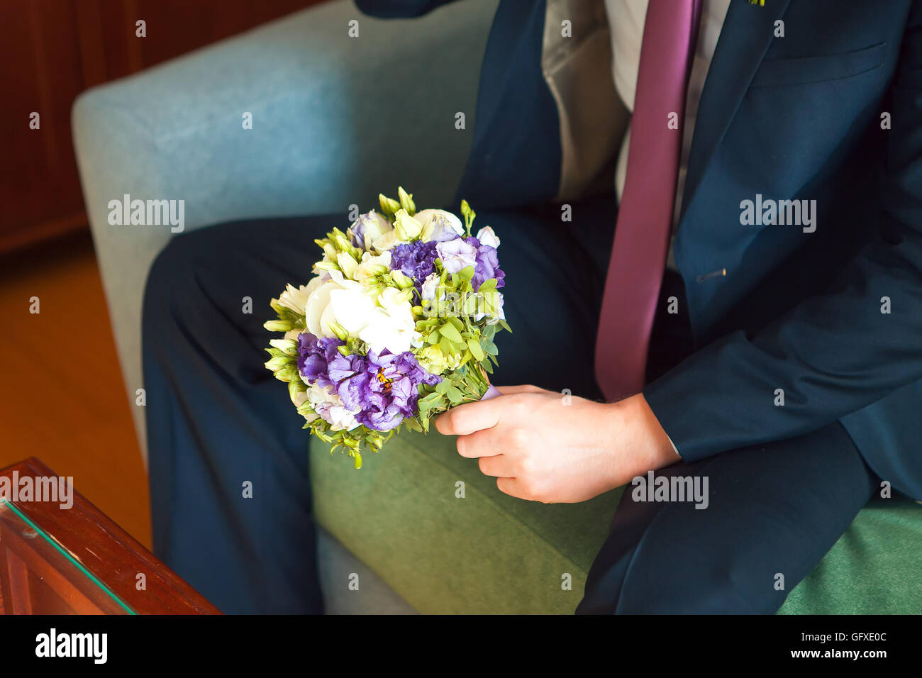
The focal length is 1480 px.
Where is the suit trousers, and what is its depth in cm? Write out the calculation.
Location: (552, 346)
Opposite edges: (147, 379), (867, 496)
Span in the image = √((867 - 147)² + (496 - 379)²) = 729 px
Physical span ≈ 61.3 cm
Distance from the camera = focal length × physical span / span in the image = 1480 × 61.3 / 729 = 124.4 cm
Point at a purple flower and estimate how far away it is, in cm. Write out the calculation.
Location: (380, 386)
Opposite edges: (330, 376), (441, 380)
Span in the image = √((441 - 330)² + (380 - 376)²) = 111 px
Physical span ≈ 7.1 cm
Distance from the camera = focal length × physical span / span in the image = 1480 × 7.1 / 111 = 94.7 cm
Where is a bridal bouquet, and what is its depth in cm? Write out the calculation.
Location: (389, 325)
Opposite edges: (309, 428), (472, 212)
Span in the image = √((472 - 309)² + (428 - 212)²) = 271 px
Physical span ≈ 17.4 cm
Distance from the camera = focal length × physical span / span in the image = 1480 × 17.4 / 271 = 95.0 cm
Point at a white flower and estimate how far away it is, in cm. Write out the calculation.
Location: (362, 313)
Opposite edges: (308, 297), (420, 335)
Span in the image = √((420 - 308)² + (335 - 297)²) = 118 px
Physical span ≈ 7.4 cm
Distance from the camera = focal length × physical span / span in the image = 1480 × 7.4 / 118 = 92.8 cm
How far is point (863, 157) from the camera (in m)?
1.047
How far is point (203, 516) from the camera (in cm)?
128.4
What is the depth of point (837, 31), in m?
0.987
